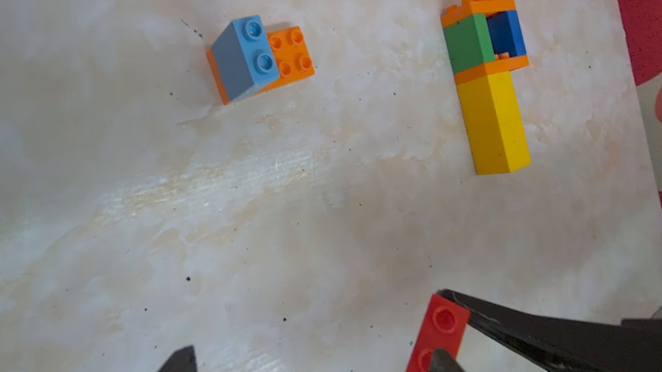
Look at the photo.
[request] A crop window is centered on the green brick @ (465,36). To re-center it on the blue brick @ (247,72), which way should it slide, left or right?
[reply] Left
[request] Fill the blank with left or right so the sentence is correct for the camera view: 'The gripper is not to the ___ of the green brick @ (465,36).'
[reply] Right
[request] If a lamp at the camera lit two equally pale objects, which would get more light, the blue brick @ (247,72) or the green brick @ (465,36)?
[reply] The blue brick
